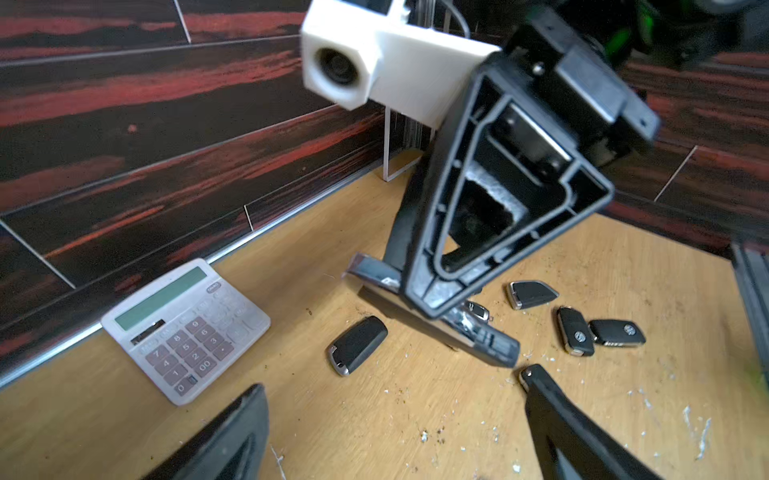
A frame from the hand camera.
To slide the white calculator at pixel (188,324) toward the black key fob at pixel (356,344), which way should I push it, left or right, from the camera's view?
right
Suppose the frame were flipped horizontally; would the white calculator at pixel (188,324) then be leftward of the black key fob at pixel (356,344)?
no
